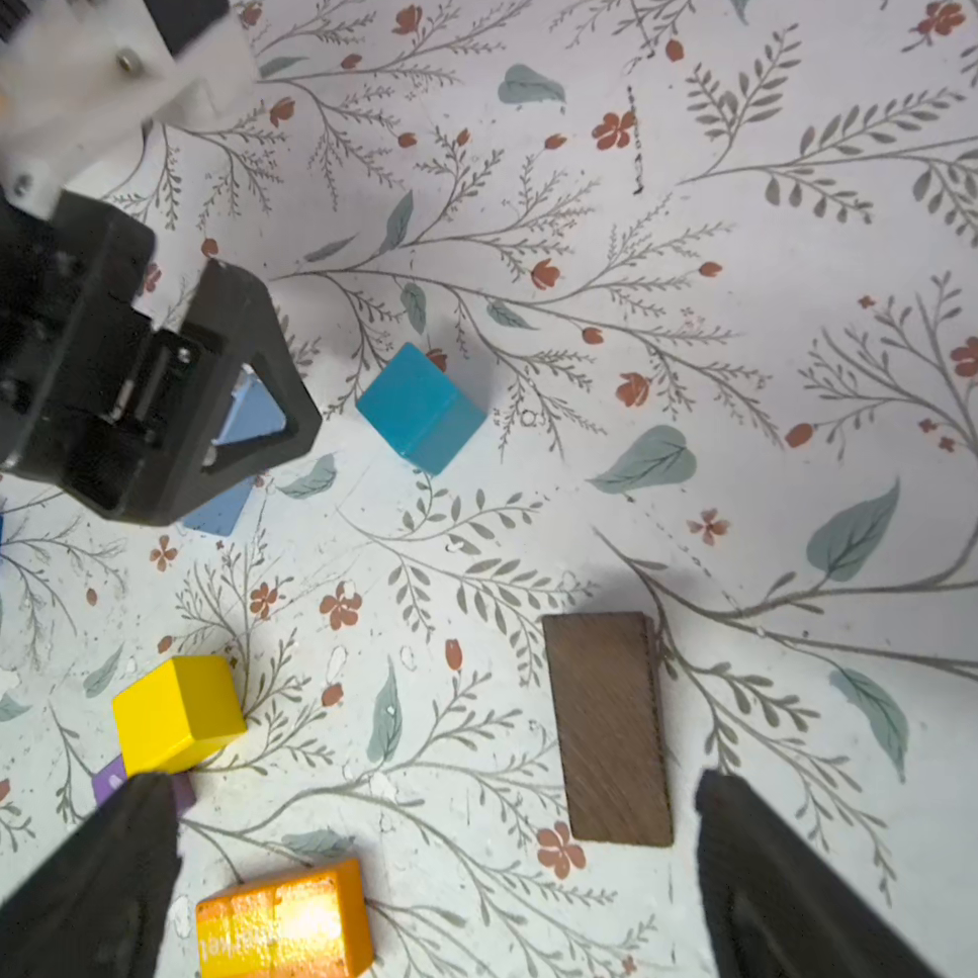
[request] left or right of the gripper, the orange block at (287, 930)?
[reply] left
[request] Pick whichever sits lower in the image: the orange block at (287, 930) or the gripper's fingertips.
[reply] the orange block at (287, 930)
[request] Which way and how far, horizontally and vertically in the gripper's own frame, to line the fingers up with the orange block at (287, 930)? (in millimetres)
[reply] 46 mm left; 144 mm down
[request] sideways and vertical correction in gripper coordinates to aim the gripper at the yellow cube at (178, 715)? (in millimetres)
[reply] 88 mm left; 101 mm down
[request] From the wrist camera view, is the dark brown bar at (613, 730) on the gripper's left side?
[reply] no
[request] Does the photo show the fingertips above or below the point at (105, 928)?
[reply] above
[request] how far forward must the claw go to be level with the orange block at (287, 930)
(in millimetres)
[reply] 64 mm
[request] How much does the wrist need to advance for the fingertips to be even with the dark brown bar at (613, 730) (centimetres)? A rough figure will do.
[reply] 7 cm
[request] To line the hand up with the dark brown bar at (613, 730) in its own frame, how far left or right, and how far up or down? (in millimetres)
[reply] 52 mm right; 73 mm down
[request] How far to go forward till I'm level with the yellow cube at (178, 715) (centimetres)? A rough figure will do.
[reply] 11 cm
